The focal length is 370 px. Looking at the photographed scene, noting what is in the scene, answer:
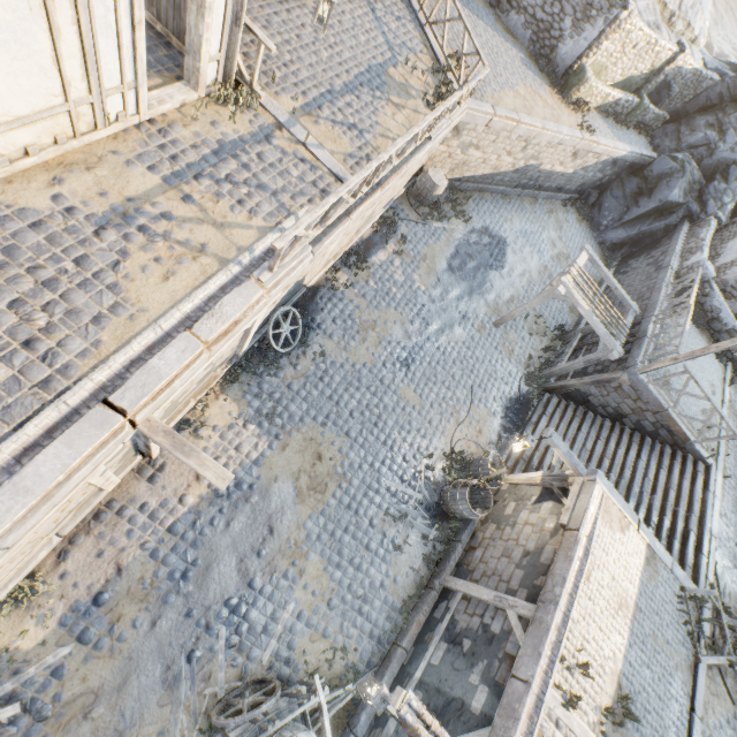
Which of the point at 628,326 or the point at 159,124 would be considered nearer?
the point at 159,124

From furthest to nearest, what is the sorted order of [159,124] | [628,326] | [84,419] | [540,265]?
1. [540,265]
2. [628,326]
3. [159,124]
4. [84,419]

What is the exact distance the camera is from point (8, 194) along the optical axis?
16.7 feet

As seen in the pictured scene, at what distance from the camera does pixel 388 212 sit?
44.7ft

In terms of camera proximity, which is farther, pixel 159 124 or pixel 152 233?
pixel 159 124

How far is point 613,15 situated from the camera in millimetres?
14797

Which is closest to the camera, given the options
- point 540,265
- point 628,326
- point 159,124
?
point 159,124

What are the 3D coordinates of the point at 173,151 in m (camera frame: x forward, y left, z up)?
(6.52, 3.45, 3.84)

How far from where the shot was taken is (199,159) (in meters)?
6.72

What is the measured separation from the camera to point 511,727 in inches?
233

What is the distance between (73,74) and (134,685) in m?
9.61

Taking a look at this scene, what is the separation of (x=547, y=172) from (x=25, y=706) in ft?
77.2

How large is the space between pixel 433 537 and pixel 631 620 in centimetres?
452

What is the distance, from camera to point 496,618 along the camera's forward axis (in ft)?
25.6

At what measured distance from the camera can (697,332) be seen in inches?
591

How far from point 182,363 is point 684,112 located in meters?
29.7

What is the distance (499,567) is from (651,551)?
151 inches

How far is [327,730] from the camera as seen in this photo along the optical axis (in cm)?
619

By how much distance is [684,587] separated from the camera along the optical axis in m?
8.88

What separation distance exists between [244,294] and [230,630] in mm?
6573

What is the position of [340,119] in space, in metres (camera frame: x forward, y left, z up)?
(8.95, 0.69, 6.06)

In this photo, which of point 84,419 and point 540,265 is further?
point 540,265

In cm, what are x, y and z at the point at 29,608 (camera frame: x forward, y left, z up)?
(614, 565, -400)
